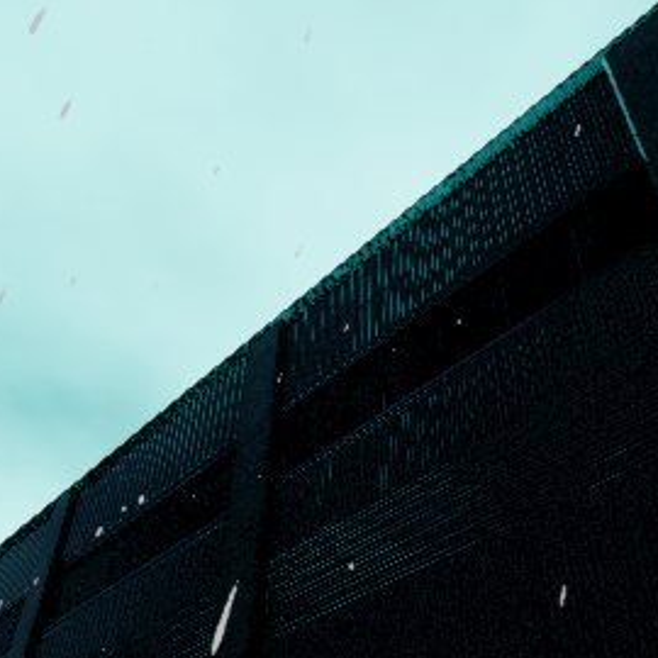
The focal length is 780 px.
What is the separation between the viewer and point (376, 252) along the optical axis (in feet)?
48.2

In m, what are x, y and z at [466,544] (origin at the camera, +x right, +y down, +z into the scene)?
(1.62, 2.51, 8.84)

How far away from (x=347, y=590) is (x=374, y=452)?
85.9 inches

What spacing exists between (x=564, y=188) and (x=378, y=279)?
370 centimetres

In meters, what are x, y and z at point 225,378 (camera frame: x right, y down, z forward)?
(-2.21, 1.09, 16.72)

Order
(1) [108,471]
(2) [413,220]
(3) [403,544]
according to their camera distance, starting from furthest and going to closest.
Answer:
(1) [108,471], (2) [413,220], (3) [403,544]

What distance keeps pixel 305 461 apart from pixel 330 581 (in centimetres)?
258

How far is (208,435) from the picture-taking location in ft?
51.9

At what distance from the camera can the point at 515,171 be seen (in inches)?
502

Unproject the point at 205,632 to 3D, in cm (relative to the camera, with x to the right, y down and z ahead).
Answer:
(-198, 481, 1181)

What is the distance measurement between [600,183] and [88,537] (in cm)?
1318

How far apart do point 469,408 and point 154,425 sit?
973cm

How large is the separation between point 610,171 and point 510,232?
1.58 m

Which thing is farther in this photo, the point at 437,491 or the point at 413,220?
the point at 413,220

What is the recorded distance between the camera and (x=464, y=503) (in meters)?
9.28

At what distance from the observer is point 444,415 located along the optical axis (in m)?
10.6

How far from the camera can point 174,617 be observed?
12.8m

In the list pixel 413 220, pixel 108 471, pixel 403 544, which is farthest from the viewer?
pixel 108 471

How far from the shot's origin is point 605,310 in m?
9.47

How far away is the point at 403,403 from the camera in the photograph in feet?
37.5

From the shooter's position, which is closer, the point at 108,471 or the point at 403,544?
the point at 403,544

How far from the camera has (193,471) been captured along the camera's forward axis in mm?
15382

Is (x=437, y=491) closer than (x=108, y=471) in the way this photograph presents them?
Yes
